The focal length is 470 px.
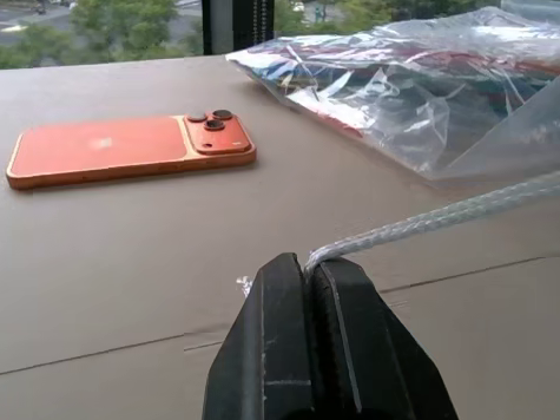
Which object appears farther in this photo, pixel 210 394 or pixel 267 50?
pixel 267 50

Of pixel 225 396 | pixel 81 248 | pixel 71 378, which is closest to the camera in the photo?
pixel 225 396

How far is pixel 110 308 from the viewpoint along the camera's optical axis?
0.738 ft

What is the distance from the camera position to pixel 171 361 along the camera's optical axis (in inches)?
7.79

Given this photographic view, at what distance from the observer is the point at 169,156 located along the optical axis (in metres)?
0.34

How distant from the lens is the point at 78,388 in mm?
184

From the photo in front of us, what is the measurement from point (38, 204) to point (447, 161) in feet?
0.95

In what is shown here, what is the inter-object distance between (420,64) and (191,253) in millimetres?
251

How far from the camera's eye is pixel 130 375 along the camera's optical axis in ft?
0.62

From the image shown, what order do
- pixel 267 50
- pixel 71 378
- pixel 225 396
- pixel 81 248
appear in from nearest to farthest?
pixel 225 396 → pixel 71 378 → pixel 81 248 → pixel 267 50

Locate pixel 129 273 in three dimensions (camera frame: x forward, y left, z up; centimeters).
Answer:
(24.7, 8.2, -3.5)

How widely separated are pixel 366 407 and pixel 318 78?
0.38 m

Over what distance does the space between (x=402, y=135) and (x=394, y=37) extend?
0.518 ft

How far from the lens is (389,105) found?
0.37m

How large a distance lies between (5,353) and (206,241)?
0.12m

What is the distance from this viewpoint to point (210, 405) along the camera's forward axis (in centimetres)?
6.0

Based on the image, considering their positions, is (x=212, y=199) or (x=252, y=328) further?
(x=212, y=199)

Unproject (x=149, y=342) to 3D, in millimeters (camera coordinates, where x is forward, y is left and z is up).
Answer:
(207, 60, -61)

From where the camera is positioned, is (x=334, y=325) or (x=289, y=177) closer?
(x=334, y=325)

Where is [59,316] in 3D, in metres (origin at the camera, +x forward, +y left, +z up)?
(0.219, 0.108, -0.053)

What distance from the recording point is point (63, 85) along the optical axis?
51.4 cm

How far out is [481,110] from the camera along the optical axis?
0.36m

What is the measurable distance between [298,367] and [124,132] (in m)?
0.34
